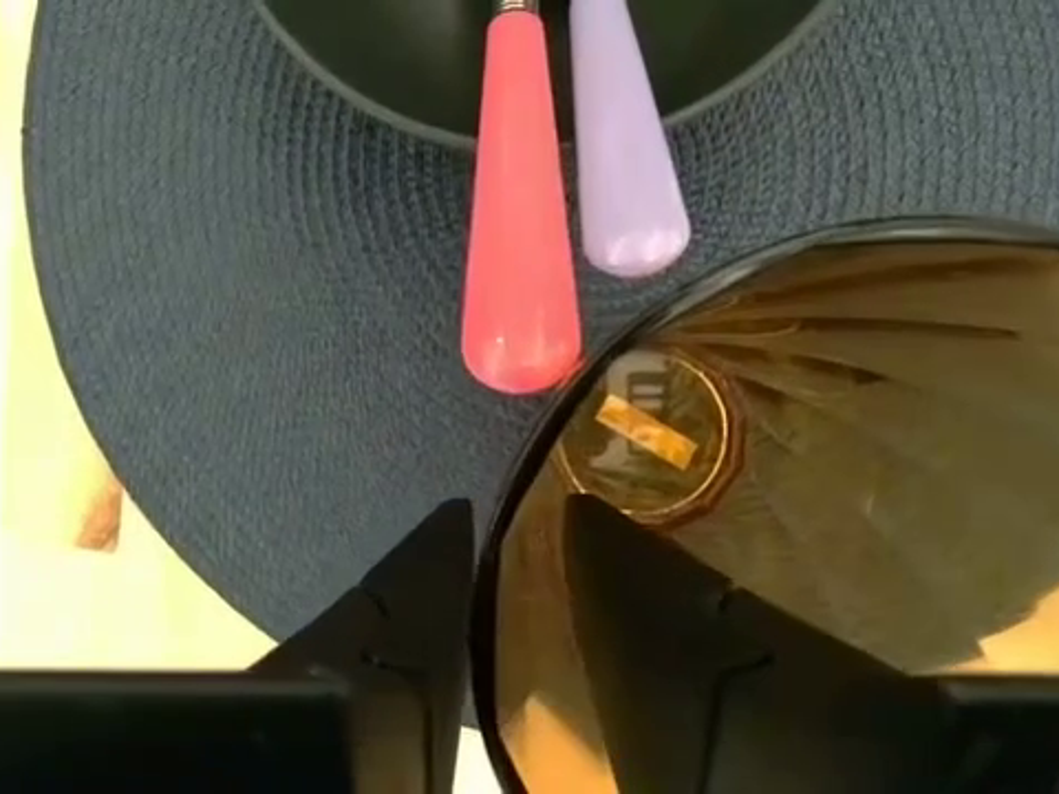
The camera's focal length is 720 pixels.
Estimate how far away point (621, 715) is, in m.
0.082
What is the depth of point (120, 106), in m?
0.225
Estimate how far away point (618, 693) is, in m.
0.082
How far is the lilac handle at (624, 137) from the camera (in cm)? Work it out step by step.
Actual size ≈ 1.4 cm
Opposite edges: (576, 141), (664, 134)
Size in the image = √((664 − 576)² + (141 − 134)²) = 88 px
Depth = focal length × actual size ÷ size in the image = 720 × 1.4 ÷ 88 = 11.5 cm
